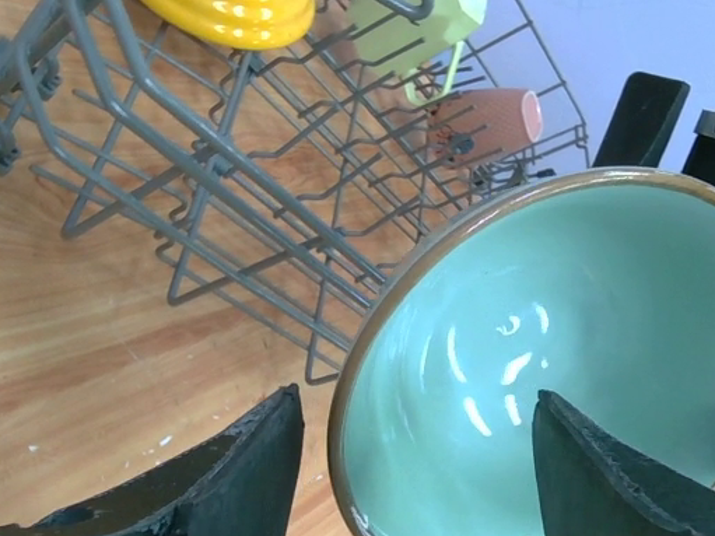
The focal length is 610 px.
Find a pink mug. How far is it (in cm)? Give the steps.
Location: (484, 119)
Edges: (428, 135), (542, 116)
Apparent size = sqrt((542 - 428)^2 + (135 - 116)^2) = 116 px
True size: about 11.9 cm
Distance from the camera = focal length * true size / apparent size = 610 * 11.9 / 116 = 62.6 cm
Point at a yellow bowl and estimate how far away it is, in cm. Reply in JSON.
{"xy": [245, 17], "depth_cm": 35.8}
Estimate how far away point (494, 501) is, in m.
0.17
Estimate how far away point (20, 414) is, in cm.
28.1
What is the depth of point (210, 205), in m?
0.41
